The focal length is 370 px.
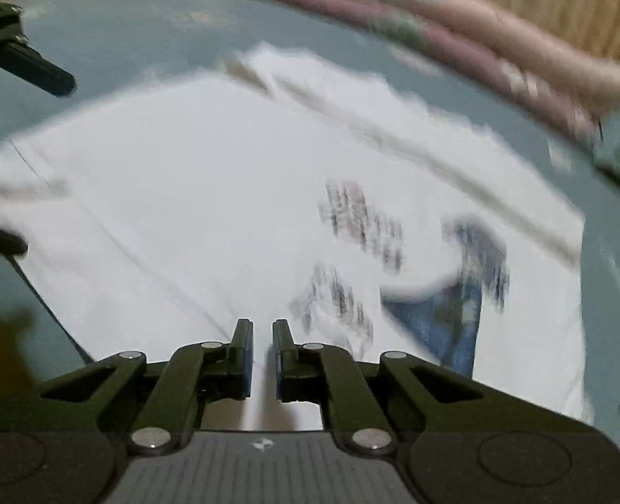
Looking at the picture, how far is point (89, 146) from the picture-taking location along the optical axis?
0.889 feet

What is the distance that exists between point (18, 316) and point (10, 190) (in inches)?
4.61

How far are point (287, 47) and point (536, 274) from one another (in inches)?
22.89

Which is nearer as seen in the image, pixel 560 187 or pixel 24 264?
pixel 24 264

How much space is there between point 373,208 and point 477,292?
10.8 cm

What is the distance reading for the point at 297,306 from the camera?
0.212m

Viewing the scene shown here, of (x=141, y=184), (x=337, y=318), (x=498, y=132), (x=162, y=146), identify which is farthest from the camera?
(x=498, y=132)

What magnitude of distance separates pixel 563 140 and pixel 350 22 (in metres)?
0.662

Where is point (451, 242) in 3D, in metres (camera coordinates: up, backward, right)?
(0.007, -0.297, 0.119)

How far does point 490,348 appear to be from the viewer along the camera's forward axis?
22.6cm

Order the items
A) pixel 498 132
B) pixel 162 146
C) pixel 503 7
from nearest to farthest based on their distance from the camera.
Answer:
pixel 162 146, pixel 498 132, pixel 503 7

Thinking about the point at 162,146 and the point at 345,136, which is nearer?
the point at 162,146

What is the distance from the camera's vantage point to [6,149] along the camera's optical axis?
9.64 inches

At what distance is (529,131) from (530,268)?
0.589m

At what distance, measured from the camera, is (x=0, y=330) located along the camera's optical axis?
0.152 m

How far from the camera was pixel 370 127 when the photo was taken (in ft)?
1.385

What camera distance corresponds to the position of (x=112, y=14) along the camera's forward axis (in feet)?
2.117

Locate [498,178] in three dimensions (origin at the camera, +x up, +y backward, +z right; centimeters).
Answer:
(8.9, -42.1, 24.0)

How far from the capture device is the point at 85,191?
233 mm

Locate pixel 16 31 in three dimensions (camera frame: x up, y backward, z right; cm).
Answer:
(14.0, -14.8, -17.9)

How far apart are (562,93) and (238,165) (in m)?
0.906

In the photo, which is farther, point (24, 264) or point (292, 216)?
point (292, 216)

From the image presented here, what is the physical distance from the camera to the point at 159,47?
1.633 feet
